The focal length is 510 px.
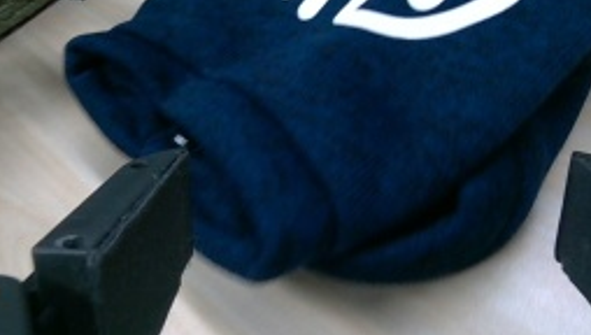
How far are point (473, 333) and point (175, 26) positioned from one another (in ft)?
0.59

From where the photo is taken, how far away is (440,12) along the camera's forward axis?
17.8 cm

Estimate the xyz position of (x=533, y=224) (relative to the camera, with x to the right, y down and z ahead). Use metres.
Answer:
(0.082, 0.019, 0.169)

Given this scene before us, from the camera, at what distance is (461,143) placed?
0.498 feet

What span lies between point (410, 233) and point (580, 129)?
84mm

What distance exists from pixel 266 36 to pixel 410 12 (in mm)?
71

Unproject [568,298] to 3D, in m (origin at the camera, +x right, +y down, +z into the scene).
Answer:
(0.084, 0.041, 0.153)

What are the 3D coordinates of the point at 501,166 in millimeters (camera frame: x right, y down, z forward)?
(65, 0, 155)

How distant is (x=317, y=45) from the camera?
0.19 metres

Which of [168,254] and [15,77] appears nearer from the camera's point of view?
[168,254]

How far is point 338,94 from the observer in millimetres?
168

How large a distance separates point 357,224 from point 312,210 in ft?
0.04

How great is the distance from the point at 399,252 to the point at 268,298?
0.06m

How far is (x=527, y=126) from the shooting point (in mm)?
160

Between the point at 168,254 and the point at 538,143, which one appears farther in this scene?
the point at 538,143

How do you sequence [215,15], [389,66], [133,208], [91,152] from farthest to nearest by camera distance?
[91,152]
[215,15]
[389,66]
[133,208]

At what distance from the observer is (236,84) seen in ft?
0.66

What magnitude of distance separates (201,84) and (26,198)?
0.12m

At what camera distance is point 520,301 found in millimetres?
157

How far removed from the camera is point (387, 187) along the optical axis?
0.15 metres

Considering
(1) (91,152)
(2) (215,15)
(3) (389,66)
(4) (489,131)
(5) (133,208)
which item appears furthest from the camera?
(1) (91,152)

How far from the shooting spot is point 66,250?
6.4 cm

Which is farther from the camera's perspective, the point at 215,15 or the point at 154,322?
the point at 215,15
